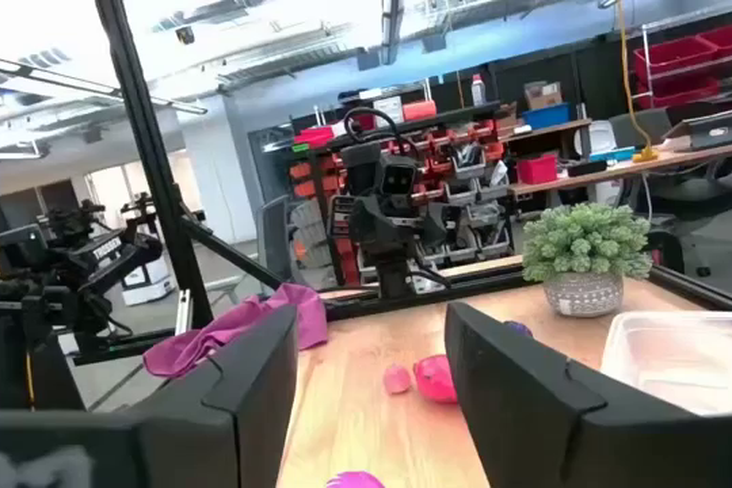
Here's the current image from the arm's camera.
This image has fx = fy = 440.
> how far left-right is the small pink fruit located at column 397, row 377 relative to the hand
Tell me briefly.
Estimate: 67 mm right.
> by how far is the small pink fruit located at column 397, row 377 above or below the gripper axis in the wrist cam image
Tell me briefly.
262 mm down.
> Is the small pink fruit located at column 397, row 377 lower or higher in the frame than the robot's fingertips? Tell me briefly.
In the frame, the small pink fruit located at column 397, row 377 appears lower than the robot's fingertips.
